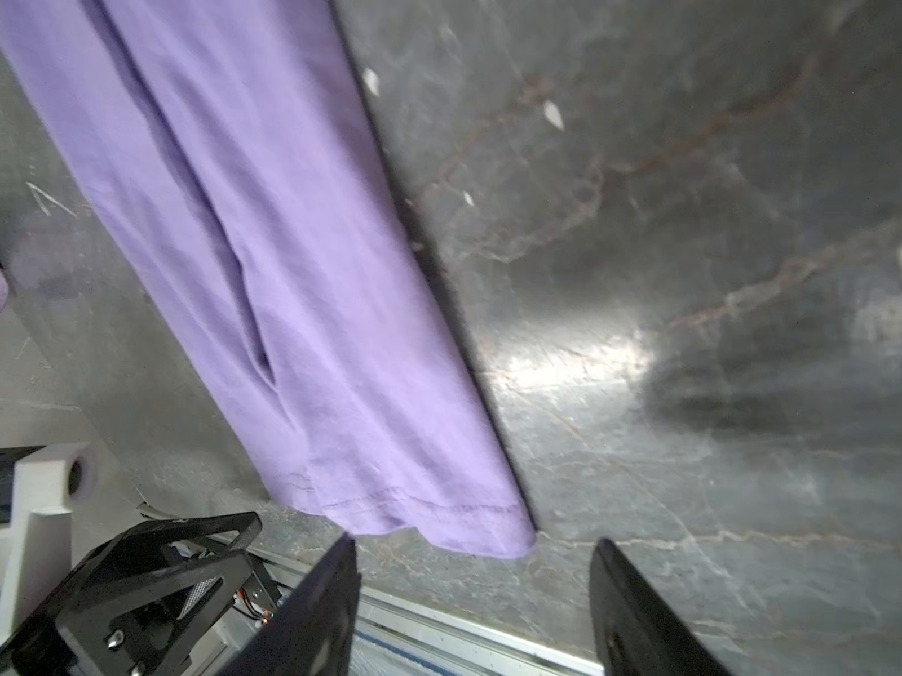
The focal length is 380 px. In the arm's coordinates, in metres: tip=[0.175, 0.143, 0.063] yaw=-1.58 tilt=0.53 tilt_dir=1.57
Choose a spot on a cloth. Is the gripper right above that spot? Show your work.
Cloth: pixel (309, 263)
Going straight down, the gripper lands at: (547, 427)
Error right in the image ~ -0.102 m
Error up in the image ~ 0.042 m
Image right, in the arm's axes = (cos(yaw), sin(yaw)) = (cos(-1.58), sin(-1.58)) = (-0.009, -1.000)
Image up, in the arm's axes = (-sin(yaw), cos(yaw)) = (1.000, -0.009)
Move = error right * image right + error up * image up = -0.102 * (-0.009, -1.000) + 0.042 * (1.000, -0.009) = (0.043, 0.102) m
Goal = tip + move = (0.175, 0.143) + (0.043, 0.102) = (0.218, 0.245) m
Length of the move = sqrt(0.043**2 + 0.102**2) = 0.111 m
Lined up (within 0.02 m)? 0.111 >= 0.02, so no
